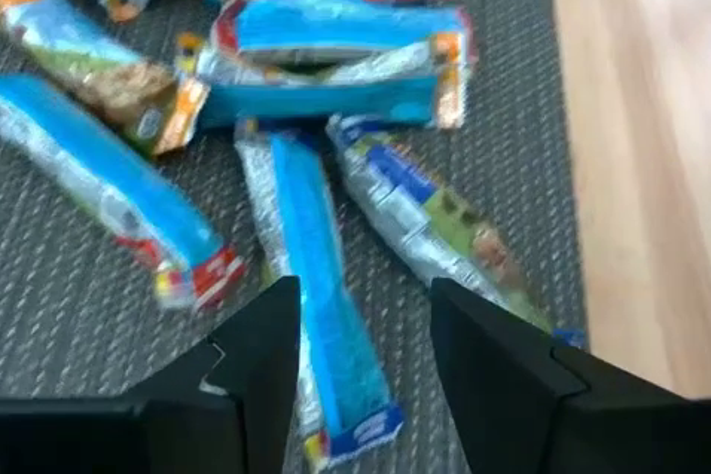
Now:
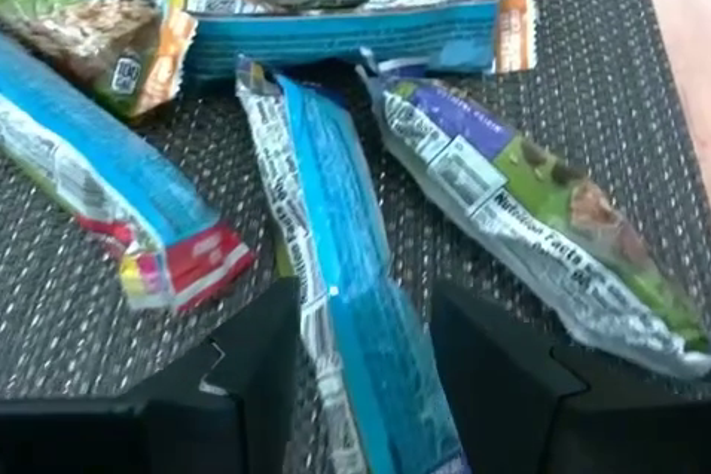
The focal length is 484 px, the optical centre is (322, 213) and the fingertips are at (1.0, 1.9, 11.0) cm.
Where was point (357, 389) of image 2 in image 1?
[319, 368]
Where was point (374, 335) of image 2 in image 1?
[331, 330]
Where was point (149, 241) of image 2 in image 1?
[177, 261]
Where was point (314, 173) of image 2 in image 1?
[292, 212]
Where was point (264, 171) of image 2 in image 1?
[254, 206]
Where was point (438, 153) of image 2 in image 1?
[383, 197]
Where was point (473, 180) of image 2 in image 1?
[407, 218]
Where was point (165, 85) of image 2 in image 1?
[180, 135]
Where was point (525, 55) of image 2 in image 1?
[456, 115]
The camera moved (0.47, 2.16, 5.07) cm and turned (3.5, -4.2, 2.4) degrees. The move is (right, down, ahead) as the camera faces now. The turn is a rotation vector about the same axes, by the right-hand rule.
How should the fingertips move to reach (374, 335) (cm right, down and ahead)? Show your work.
In image 1: (331, 330)
Lens distortion: small
With the camera's turn undone = (331, 330) rotated by (-3.5, 4.2, -2.4) degrees = (373, 361)
Shift in y = 361 - 335 = 26 px
Pixels from centre = 361 - 213 = 148 px
Depth = (focal length · move down - pixels from centre · move ahead) / shift = (484 · 2.16 - 148 · 5.07) / 26 = (1045.44 - 750.36) / 26 = 295.08 / 26 = 11.3 cm
Right of the camera = (x - centre x) · depth / focal length = (374 - 322) · 11.3 / 484 = 1.2 cm
Down from the camera = (y - centre y) · depth / focal length = (335 - 213) · 11.3 / 484 = 2.8 cm
From the fingertips = (right, down, depth) - fingertips = (1.2, 2.8, 11.3) - (1.0, 1.9, 11.0) = (0.2, 0.9, 0.3) cm
Would the fingertips close on that exact spot? maybe
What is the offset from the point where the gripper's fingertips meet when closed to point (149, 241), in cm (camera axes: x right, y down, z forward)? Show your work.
In image 1: (177, 261)
Lens distortion: small
With the camera's turn undone = (177, 261) rotated by (-3.5, 4.2, -2.4) degrees = (217, 295)
Shift in x = 217 - 149 = 68 px
Pixels from centre = 217 - 322 = -105 px
Depth = (focal length · move right - pixels from centre · move ahead) / shift = (484 · 0.47 - (-105) · 5.07) / 68 = (227.48 - (-532.35)) / 68 = 759.83 / 68 = 11.2 cm
Right of the camera = (x - centre x) · depth / focal length = (149 - 322) · 11.2 / 484 = -4.0 cm
Down from the camera = (y - centre y) · depth / focal length = (241 - 213) · 11.2 / 484 = 0.6 cm
From the fingertips = (right, down, depth) - fingertips = (-4.0, 0.6, 11.2) - (1.0, 1.9, 11.0) = (-5.0, -1.3, 0.2) cm
Would the fingertips close on that exact spot? no
